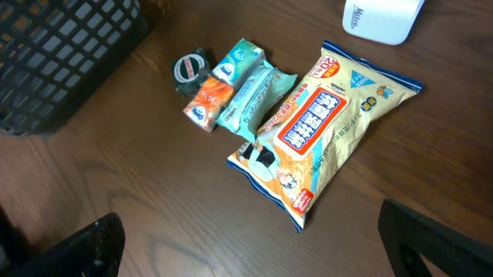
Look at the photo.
Operator: What's the approach-axis offset to the snack bag located at (348, 91) from the fingertips? In m, please.
Robot: about 0.218 m
Operator: From the wrist camera, does the snack bag located at (348, 91) show up left or right of the gripper?
Robot: right
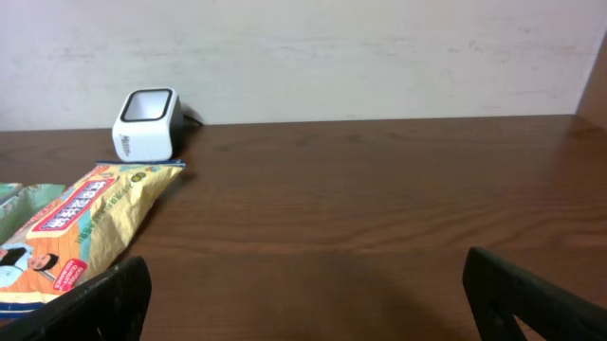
Operator: What's the approach-axis offset to the snack bag located at (66, 245) from the fingertips? In m, please.
Robot: about 0.151 m
Operator: From the wrist camera, does the snack bag located at (66, 245) show up left or right of the gripper?
Robot: left
